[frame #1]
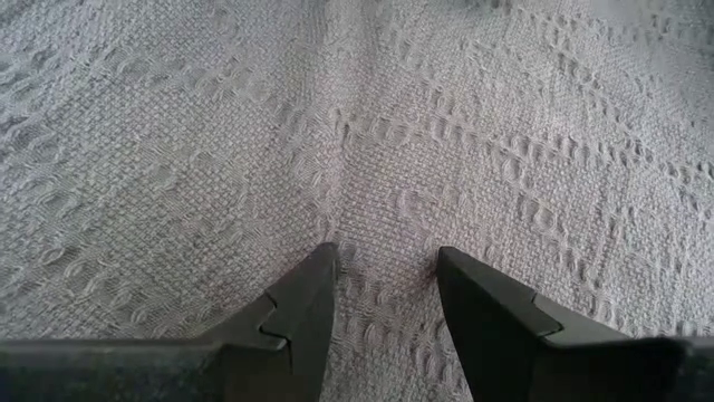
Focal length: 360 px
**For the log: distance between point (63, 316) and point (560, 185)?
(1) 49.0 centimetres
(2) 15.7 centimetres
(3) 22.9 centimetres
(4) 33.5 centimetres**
(2)

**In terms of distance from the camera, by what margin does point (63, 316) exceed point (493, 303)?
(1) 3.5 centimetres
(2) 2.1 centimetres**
(2)

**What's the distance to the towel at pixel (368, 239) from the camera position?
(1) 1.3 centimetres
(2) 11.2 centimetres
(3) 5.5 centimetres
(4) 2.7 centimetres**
(2)

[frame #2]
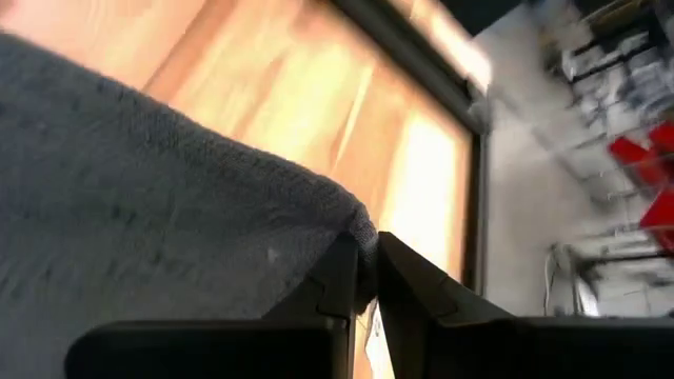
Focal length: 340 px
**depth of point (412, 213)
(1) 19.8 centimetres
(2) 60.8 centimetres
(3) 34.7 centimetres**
(3)

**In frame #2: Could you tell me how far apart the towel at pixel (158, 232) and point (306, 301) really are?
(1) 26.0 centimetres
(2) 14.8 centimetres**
(2)

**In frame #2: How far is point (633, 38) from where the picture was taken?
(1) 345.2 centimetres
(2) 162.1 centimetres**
(1)

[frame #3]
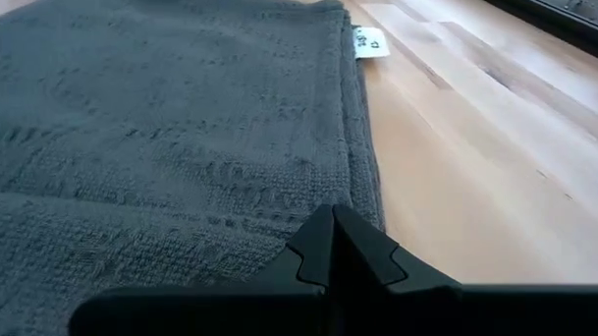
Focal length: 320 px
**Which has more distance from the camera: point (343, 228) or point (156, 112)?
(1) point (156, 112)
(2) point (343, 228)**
(1)

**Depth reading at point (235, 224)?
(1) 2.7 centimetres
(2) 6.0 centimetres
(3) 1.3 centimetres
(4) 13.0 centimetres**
(4)

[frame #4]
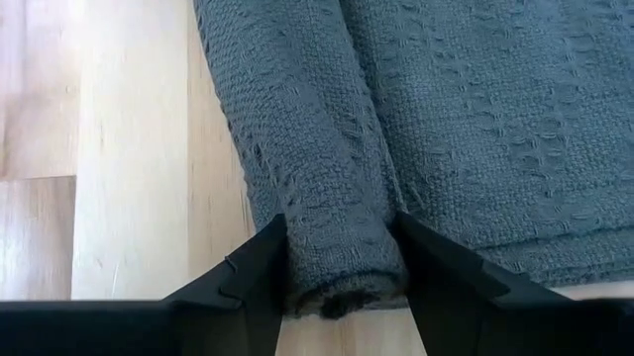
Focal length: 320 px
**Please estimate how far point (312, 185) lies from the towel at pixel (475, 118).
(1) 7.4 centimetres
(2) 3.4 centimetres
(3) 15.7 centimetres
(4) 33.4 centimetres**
(1)

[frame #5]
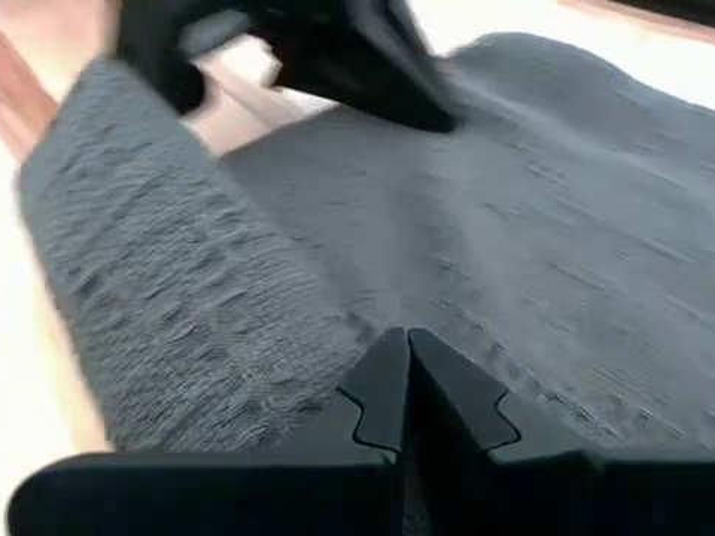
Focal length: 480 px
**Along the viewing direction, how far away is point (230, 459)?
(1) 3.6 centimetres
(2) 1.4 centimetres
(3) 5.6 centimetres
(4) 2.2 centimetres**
(1)

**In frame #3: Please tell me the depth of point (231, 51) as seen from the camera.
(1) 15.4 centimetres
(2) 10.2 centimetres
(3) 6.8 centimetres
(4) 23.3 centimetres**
(4)

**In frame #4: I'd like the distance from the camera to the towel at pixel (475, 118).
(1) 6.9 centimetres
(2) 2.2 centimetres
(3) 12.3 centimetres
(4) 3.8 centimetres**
(3)

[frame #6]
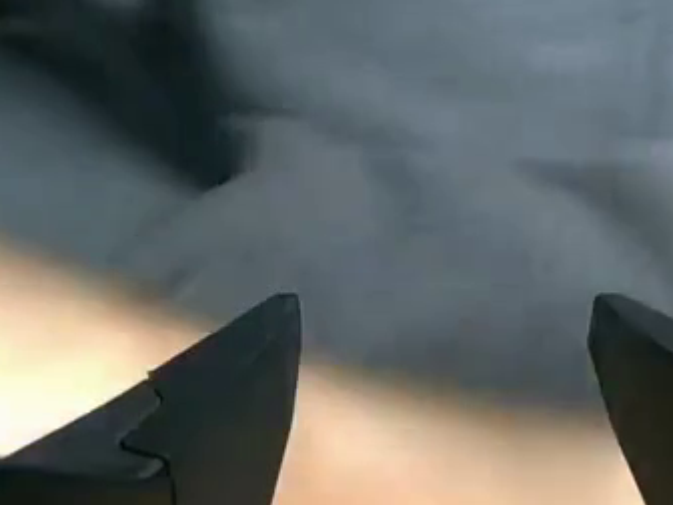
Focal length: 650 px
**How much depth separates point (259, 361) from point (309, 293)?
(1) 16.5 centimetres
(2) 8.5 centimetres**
(2)

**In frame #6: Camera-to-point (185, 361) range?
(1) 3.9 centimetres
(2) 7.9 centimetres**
(2)

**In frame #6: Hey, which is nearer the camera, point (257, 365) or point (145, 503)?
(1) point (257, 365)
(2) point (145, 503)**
(2)

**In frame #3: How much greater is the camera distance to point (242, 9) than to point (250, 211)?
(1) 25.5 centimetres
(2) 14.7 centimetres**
(2)

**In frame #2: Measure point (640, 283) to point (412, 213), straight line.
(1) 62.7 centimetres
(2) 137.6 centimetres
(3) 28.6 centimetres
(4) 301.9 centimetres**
(4)

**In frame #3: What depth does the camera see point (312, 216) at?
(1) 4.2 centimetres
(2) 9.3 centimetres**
(2)

